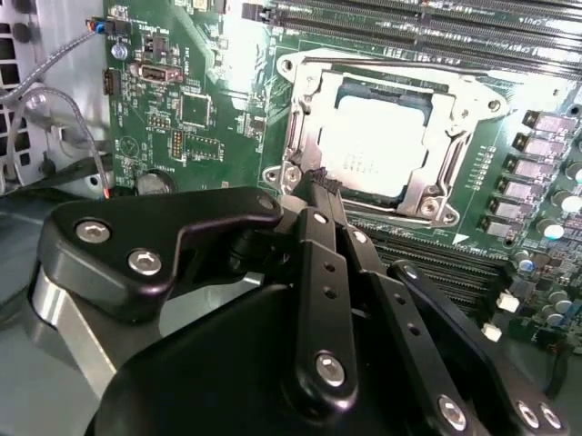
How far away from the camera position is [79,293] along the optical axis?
0.07 m

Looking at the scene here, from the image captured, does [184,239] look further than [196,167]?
No

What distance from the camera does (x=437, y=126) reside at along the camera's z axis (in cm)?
15.8

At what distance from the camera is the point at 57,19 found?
195 millimetres

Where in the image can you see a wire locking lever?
(383, 64)

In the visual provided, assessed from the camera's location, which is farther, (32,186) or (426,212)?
(32,186)

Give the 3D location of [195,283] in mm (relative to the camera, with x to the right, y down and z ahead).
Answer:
(-26, 19, 101)

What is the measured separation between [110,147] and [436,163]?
0.19 meters

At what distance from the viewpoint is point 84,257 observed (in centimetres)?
6.6

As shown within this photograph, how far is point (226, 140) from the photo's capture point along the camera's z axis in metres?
0.19

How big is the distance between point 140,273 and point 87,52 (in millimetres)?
187

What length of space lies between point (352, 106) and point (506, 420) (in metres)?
0.13

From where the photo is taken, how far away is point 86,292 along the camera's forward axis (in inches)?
2.68

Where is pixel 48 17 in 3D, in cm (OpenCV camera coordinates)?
(-13.3, -10.9, 19.6)

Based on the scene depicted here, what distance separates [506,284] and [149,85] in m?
0.21

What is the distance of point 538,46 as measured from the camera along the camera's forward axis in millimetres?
142

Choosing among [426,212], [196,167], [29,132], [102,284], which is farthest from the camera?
[29,132]

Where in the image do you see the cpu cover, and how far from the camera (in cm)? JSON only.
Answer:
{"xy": [299, 123], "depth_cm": 17.1}

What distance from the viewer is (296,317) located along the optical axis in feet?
0.24
